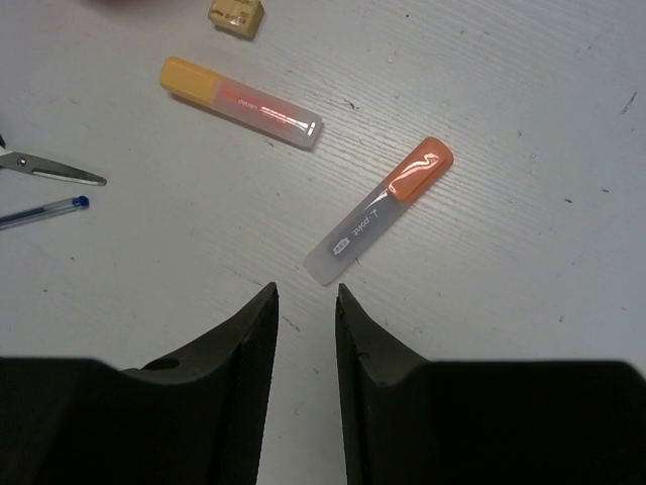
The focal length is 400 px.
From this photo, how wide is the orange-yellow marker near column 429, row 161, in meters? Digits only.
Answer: 0.023
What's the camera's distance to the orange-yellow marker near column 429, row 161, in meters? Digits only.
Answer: 0.242
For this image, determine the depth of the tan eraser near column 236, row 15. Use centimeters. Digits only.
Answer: 26.6
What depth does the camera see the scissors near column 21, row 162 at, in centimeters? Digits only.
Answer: 30.5
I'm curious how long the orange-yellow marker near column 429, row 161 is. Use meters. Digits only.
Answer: 0.118
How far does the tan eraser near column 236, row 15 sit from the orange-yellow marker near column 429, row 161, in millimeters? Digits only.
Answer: 164
